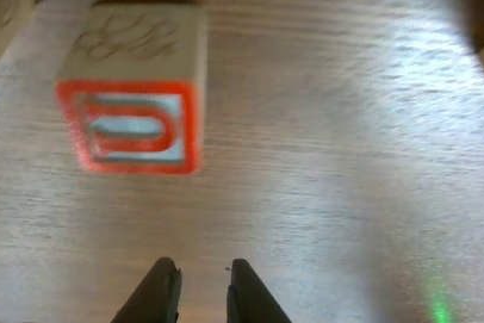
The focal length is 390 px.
In the wrist view, how should the gripper be shifted to sit in line with the red-lettered block located at (130, 87) in millimetres? That's 14 mm left and 47 mm up.
